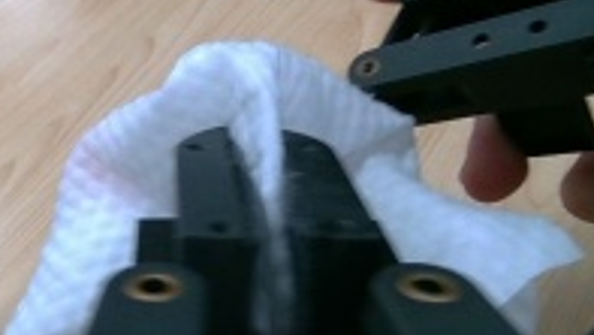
1. the depth at the white wipe at (x=149, y=176) in millimeters? Answer in JSON.
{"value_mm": 107}
2. Is the camera closer to the spot at (x=155, y=143) than to the spot at (x=508, y=128)? Answer in JSON.
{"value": true}
3. Checking: how far is the white wipe at (x=149, y=176) from the spot at (x=444, y=291) in millimeters? Answer in JSON.
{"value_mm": 54}
4. Can you tell how far the spot at (x=49, y=116) is from the camera in millimeters? Answer in JSON.
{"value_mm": 334}
5. The spot at (x=589, y=131) and the spot at (x=571, y=143): distance in millimeters? Answer in JSON.
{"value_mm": 5}
